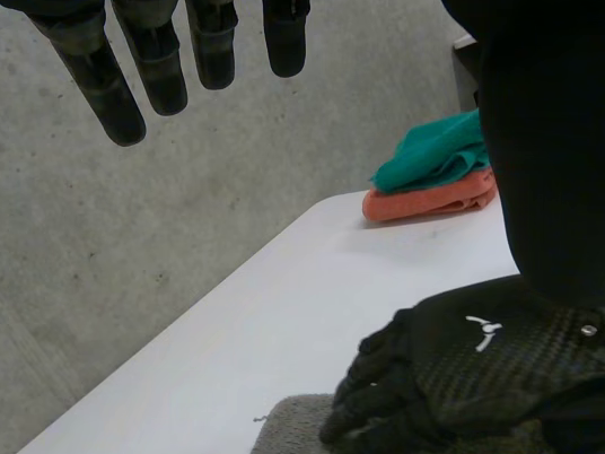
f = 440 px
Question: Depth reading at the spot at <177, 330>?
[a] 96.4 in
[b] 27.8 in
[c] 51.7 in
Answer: [b]

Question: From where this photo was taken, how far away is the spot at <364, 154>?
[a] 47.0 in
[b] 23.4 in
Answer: [a]

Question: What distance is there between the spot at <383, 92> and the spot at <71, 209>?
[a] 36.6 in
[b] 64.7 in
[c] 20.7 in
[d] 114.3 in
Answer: [a]

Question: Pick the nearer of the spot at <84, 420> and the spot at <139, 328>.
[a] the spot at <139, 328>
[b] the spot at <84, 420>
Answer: [b]

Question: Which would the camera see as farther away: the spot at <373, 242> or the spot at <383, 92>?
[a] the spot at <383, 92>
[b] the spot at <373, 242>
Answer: [a]

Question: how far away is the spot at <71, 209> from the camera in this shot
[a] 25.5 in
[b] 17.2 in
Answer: [a]

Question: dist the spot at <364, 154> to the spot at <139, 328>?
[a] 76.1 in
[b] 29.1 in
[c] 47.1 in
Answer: [b]

